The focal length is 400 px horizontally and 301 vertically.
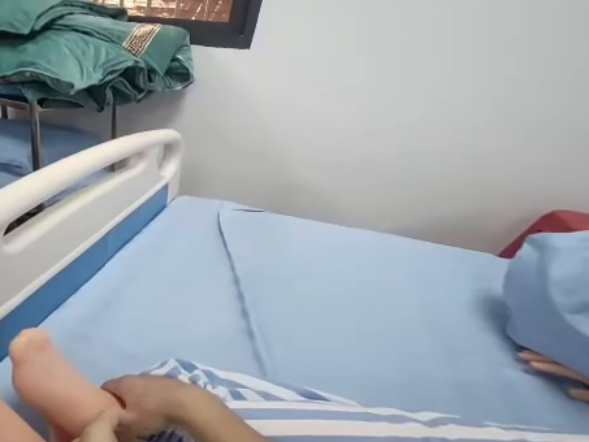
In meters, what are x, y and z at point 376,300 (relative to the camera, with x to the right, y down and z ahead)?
(0.124, 0.175, 0.784)

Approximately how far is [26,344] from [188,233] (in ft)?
1.73

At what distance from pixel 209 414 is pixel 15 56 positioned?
3.184 feet

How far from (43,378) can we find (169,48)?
1.08m

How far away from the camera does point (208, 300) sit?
0.66 metres

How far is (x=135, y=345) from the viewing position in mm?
546

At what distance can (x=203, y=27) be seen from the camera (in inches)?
47.70

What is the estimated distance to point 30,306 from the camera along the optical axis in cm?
46.0

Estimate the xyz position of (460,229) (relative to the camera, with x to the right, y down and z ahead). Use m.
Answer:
(0.481, 0.023, 1.489)

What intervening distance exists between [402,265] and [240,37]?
37.85 inches

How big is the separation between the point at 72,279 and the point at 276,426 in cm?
36.2

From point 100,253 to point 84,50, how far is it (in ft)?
2.17

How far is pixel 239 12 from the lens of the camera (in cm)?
116.4

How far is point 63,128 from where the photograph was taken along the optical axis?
1.21 m

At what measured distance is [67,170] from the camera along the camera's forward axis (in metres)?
0.46

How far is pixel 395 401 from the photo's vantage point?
583mm

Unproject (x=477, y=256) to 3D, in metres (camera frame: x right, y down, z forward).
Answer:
(0.372, 0.095, 1.062)

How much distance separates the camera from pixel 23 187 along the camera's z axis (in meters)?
0.38
